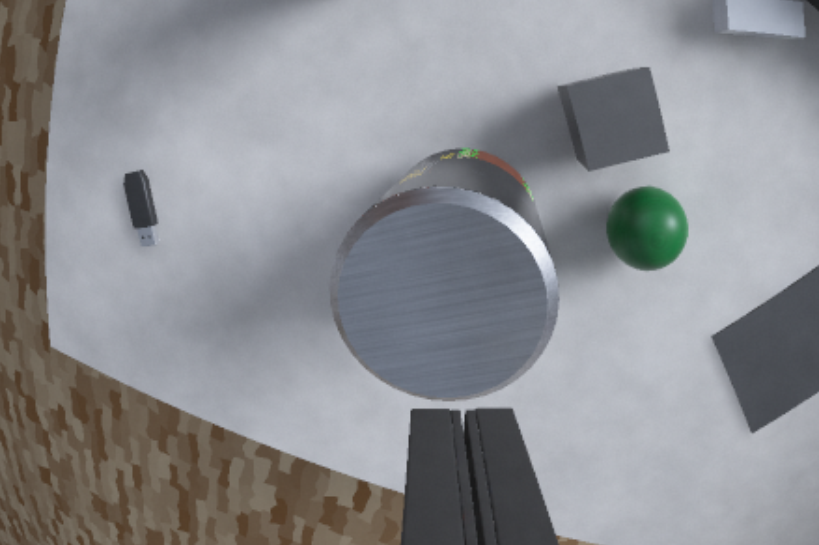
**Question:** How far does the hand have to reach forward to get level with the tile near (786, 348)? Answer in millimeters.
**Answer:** 143 mm

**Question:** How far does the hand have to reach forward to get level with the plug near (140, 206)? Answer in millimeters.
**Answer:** 210 mm

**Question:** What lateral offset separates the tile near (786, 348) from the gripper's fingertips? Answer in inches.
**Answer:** right: 8.5 in

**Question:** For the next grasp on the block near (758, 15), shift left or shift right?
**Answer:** right

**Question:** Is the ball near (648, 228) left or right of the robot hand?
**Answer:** right

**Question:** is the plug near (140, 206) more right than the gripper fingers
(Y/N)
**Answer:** N

